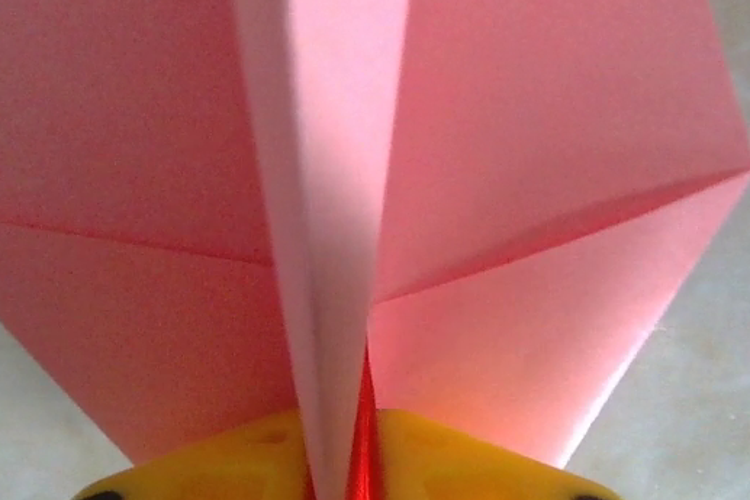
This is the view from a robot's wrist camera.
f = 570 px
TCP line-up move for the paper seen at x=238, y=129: left: 0.016m, up: 0.049m
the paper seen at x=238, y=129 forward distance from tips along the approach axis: 0.010m
